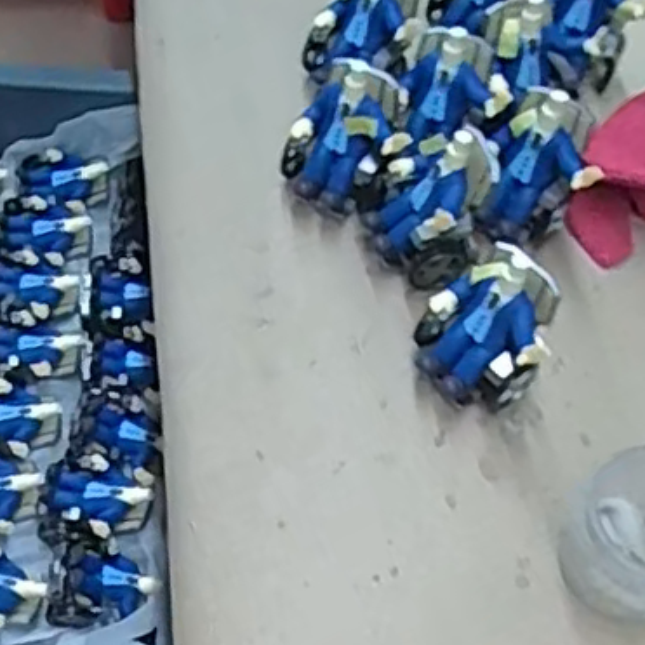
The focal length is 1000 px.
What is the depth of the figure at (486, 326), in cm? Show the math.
Edges: (434, 388), (549, 273)
Physical size ≈ 6.3 cm
Size in pixels = √((549 - 434)² + (388 - 273)²) = 163 px
Depth = focal length · physical size / size in pixels = 1000 · 6.3 / 163 = 38.7 cm
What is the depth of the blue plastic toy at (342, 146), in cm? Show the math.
Edges: (382, 70), (303, 201)
Physical size ≈ 6.8 cm
Size in pixels = √((382 - 303)² + (201 - 70)²) = 153 px
Depth = focal length · physical size / size in pixels = 1000 · 6.8 / 153 = 44.4 cm
